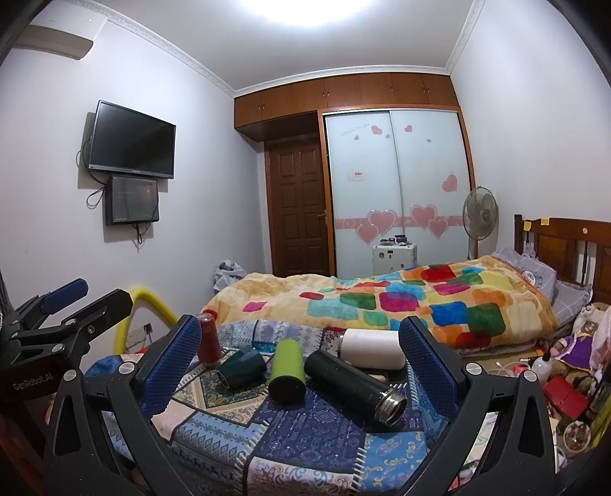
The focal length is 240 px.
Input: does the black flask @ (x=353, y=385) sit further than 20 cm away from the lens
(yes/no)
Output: Yes.
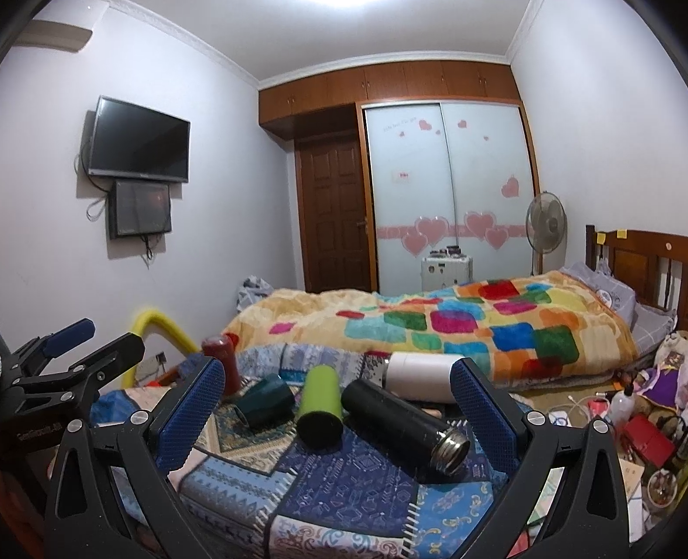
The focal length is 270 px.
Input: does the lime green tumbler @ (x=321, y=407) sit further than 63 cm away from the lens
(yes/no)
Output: No.
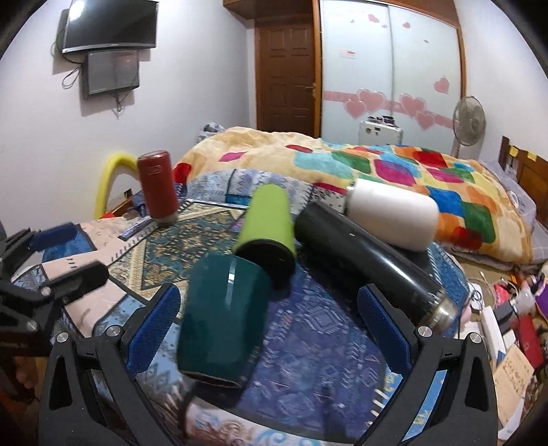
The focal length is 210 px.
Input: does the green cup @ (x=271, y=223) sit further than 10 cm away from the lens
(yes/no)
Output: Yes.
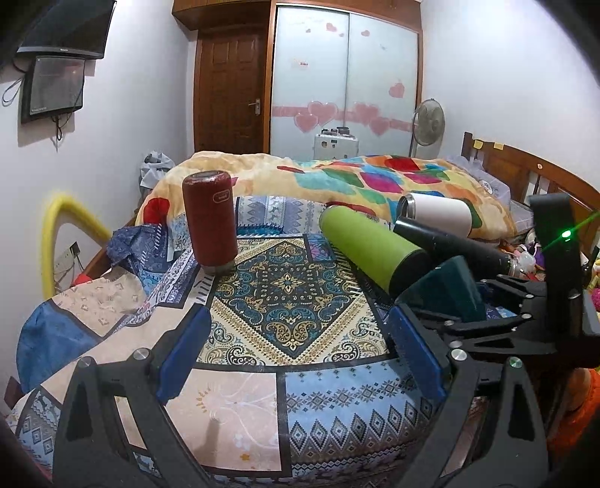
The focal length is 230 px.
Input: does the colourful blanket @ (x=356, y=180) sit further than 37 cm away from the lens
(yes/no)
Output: Yes.
